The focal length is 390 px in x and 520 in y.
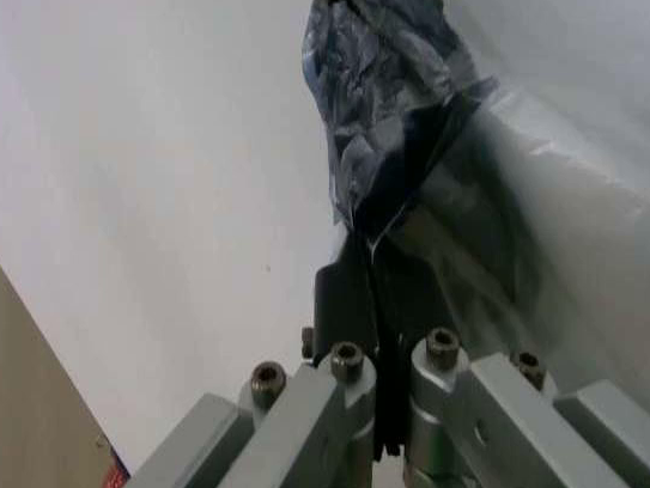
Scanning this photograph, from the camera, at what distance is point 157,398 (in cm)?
47.6

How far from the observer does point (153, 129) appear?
0.880 ft

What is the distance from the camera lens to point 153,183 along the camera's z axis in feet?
0.964

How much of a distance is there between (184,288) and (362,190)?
24.9cm

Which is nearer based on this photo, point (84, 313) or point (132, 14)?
point (132, 14)

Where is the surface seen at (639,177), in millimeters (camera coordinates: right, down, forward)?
(84, -13, 102)

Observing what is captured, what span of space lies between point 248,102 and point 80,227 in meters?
0.315

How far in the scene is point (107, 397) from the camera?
2.055 ft

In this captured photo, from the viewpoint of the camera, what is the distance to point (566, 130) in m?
0.112

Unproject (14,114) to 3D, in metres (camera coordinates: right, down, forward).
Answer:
(-0.331, -0.104, 0.410)

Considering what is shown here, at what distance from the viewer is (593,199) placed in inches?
4.21

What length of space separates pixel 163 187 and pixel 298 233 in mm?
130

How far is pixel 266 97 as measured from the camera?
0.196m

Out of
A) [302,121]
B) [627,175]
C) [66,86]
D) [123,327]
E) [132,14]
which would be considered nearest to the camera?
[627,175]

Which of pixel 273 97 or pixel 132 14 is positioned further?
pixel 132 14

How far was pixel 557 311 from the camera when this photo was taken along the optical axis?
123 mm

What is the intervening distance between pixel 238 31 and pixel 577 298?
168 mm

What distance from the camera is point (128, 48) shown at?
253mm

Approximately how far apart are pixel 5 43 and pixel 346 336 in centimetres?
43.4

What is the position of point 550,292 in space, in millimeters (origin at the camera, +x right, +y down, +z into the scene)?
(71, 11, 122)

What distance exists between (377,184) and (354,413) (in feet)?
0.168

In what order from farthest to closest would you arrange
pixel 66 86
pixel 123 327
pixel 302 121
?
pixel 123 327
pixel 66 86
pixel 302 121

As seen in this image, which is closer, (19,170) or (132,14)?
(132,14)
